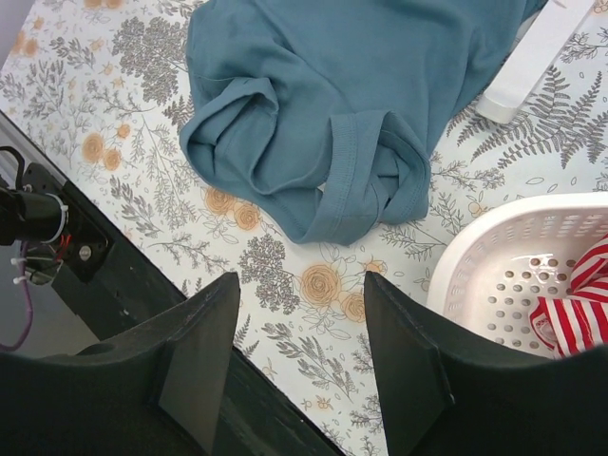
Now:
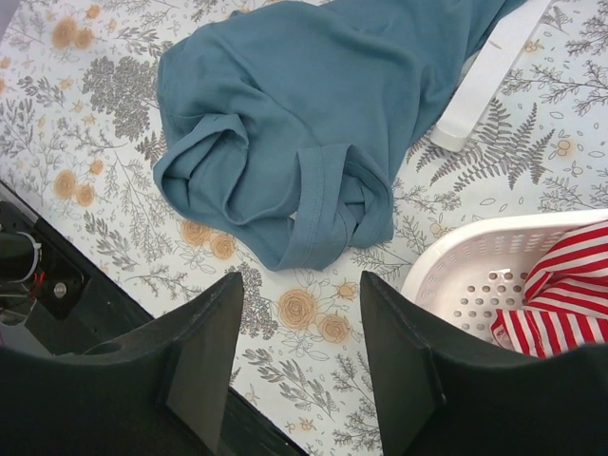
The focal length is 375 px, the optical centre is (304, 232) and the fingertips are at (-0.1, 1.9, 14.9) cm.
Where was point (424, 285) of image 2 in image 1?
[459, 266]
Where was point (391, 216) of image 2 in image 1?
[427, 192]
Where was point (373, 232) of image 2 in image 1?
[406, 208]
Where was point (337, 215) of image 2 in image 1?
[368, 187]
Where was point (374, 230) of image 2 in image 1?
[408, 206]
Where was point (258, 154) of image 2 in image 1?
[288, 121]
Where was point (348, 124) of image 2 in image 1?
[385, 91]
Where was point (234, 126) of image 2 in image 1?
[264, 90]
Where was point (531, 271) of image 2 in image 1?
[581, 257]
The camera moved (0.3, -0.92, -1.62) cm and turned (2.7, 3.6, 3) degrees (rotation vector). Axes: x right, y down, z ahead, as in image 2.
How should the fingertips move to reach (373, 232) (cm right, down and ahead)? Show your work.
Match in image 1: (406, 208)
Lens distortion: small
Corrected for the turn = (406, 208) rotated by (-2.7, -3.6, -3) degrees = (380, 221)
Parallax in y = 221 - 232 = -11 px
Pixels from centre = 221 - 232 = -11 px
Depth = (focal length * move down - pixels from centre * move ahead) / parallax = (375 * (-0.92) - (-11) * (-1.62)) / (-11) = (-345 - 17.82) / (-11) = -362.82 / (-11) = 33.0 cm
Right of the camera = (x - centre x) * depth / focal length = (373 - 304) * 33.0 / 375 = 6.1 cm
Down from the camera = (y - centre y) * depth / focal length = (232 - 232) * 33.0 / 375 = 0.0 cm
From the fingertips = (right, down, depth) - fingertips = (6.1, 0.0, 33.0) - (-0.1, 1.9, 14.9) = (6.2, -1.9, 18.1) cm
If I closed now, would that point be between the fingertips? no
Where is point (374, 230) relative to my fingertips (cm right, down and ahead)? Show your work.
Match in image 1: (408, 206)
Lens distortion: small
Corrected for the turn = (408, 206) rotated by (-2.7, -3.6, -3) degrees = (382, 219)
Parallax in y = 219 - 230 = -11 px
Pixels from centre = 219 - 232 = -13 px
Depth = (focal length * move down - pixels from centre * move ahead) / parallax = (375 * (-0.92) - (-13) * (-1.62)) / (-11) = (-345 - 21.06) / (-11) = -366.06 / (-11) = 33.3 cm
Right of the camera = (x - centre x) * depth / focal length = (374 - 304) * 33.3 / 375 = 6.2 cm
Down from the camera = (y - centre y) * depth / focal length = (230 - 232) * 33.3 / 375 = -0.2 cm
From the fingertips = (right, down, depth) - fingertips = (6.2, -0.2, 33.3) - (-0.1, 1.9, 14.9) = (6.3, -2.1, 18.4) cm
If I closed now, would that point be between the fingertips? no
